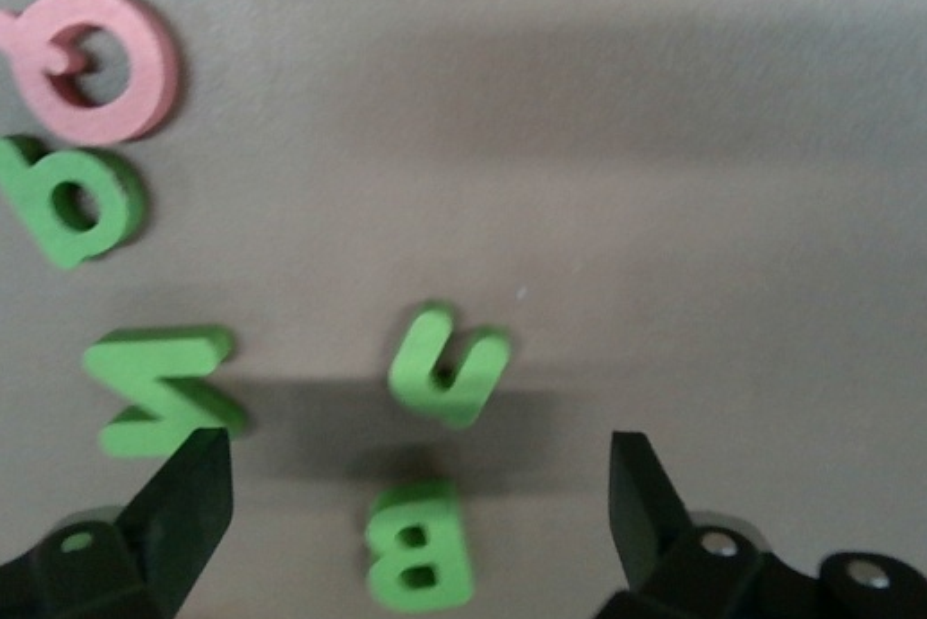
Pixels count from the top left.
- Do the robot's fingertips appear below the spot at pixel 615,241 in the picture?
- Yes.
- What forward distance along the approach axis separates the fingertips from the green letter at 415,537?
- Estimated 0.008 m.
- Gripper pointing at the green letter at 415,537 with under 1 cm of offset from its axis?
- no
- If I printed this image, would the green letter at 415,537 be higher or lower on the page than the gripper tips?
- The green letter at 415,537 is lower in the image.
